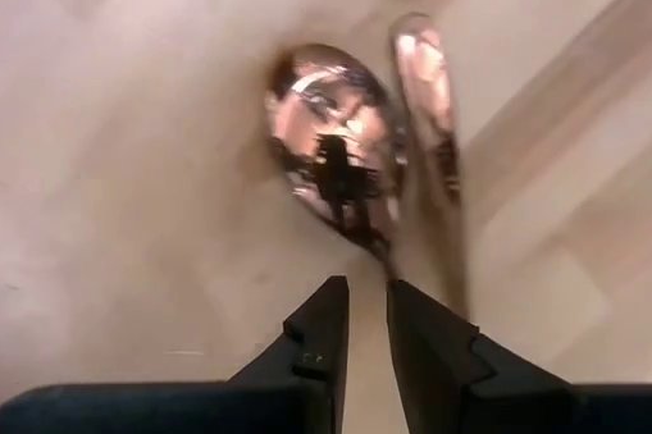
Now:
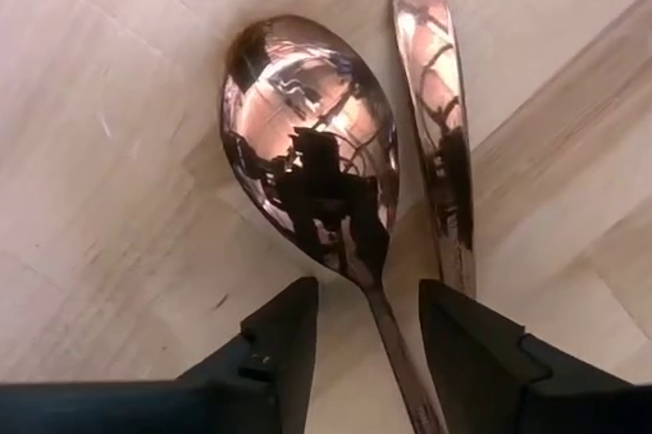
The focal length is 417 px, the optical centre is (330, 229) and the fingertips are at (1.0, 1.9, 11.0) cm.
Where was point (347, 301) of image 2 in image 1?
[368, 273]
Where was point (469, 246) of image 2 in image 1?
[461, 228]
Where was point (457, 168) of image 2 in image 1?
[449, 163]
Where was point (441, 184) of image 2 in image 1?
[437, 176]
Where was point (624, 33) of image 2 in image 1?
[578, 53]
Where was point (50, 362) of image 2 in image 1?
[118, 336]
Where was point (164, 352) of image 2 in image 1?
[214, 325]
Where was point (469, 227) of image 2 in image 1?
[460, 212]
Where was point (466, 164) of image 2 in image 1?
[456, 159]
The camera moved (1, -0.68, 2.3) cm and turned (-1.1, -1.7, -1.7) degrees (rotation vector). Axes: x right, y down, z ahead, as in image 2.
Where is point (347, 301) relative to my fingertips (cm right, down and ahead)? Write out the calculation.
Same point in image 1: (368, 273)
Lens distortion: small
Without the rotation = (368, 273) rotated by (1.1, 1.7, 1.7) degrees = (379, 266)
Parallax in y = 266 - 301 = -35 px
Pixels from centre = 266 - 229 = 37 px
Depth = (focal length * move down - pixels from centre * move ahead) / parallax = (417 * (-0.68) - 37 * 2.3) / (-35) = (-283.56 - 85.1) / (-35) = -368.66 / (-35) = 10.5 cm
Right of the camera = (x - centre x) * depth / focal length = (347 - 330) * 10.5 / 417 = 0.4 cm
Down from the camera = (y - centre y) * depth / focal length = (301 - 229) * 10.5 / 417 = 1.8 cm
From the fingertips = (right, down, depth) - fingertips = (0.4, 1.8, 10.5) - (1.0, 1.9, 11.0) = (-0.6, -0.1, -0.5) cm
Would the fingertips close on that exact spot? yes
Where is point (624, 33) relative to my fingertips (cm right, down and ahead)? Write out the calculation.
Same point in image 1: (578, 53)
Lens distortion: small
Without the rotation = (578, 53) rotated by (1.1, 1.7, 1.7) degrees = (603, 48)
Parallax in x = 603 - 624 = -21 px
Pixels from centre = 603 - 330 = 273 px
Depth = (focal length * move right - pixels from centre * move ahead) / parallax = (417 * 1 - 273 * 2.3) / (-21) = (417 - 627.9) / (-21) = -210.9 / (-21) = 10.0 cm
Right of the camera ≈ 7.2 cm
Down from the camera ≈ -4.8 cm
From the fingertips = (right, down, depth) - fingertips = (7.2, -4.8, 10.0) - (1.0, 1.9, 11.0) = (6.2, -6.7, -1.0) cm
Would the fingertips close on that exact spot? no
